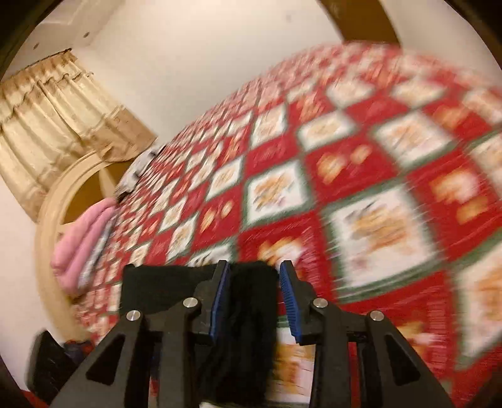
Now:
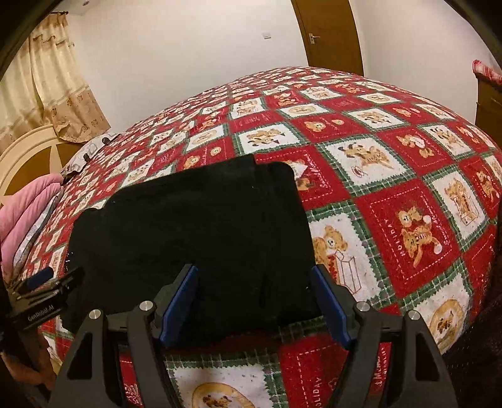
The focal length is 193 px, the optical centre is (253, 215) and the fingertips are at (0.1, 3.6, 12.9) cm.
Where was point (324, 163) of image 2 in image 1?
[322, 248]
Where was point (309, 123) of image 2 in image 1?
[324, 161]
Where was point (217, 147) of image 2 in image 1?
[229, 202]
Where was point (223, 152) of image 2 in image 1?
[231, 214]
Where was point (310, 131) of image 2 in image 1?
[321, 181]
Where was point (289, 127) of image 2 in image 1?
[300, 172]
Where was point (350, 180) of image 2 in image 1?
[346, 278]
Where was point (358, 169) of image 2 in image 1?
[360, 260]
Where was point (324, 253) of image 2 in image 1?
[288, 358]
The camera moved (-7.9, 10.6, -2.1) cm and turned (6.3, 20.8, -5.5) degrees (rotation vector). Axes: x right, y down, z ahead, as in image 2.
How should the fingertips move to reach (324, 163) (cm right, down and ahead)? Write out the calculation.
Same point in image 1: (322, 248)
Lens distortion: small
With the camera's turn undone = (322, 248) rotated by (-6.3, -20.8, 5.5) degrees = (246, 271)
Disparity in y = 271 - 163 = 108 px
Pixels from centre = 271 - 215 = 56 px
Depth = (focal length * move down - pixels from centre * move ahead) / disparity = (193 * 10.6 - 56 * (-2.1)) / 108 = (2045.8 - (-117.6)) / 108 = 2163.4 / 108 = 20.0 cm
Right of the camera ≈ 8.0 cm
Down from the camera ≈ -5.8 cm
From the fingertips = (right, down, depth) - fingertips = (8.0, -5.8, 20.0) - (0.1, 3.6, 12.9) = (7.9, -9.4, 7.1) cm
Between the fingers? no
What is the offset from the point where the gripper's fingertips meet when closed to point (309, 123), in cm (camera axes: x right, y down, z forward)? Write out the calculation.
Same point in image 1: (324, 161)
Lens distortion: too large to triangulate
Depth by eye ≈ 26.4 cm
Right of the camera ≈ 8.7 cm
Down from the camera ≈ -14.2 cm
From the fingertips = (right, down, depth) - fingertips = (8.7, -14.2, 26.4) - (0.1, 3.6, 12.9) = (8.6, -17.8, 13.5) cm
Between the fingers? no
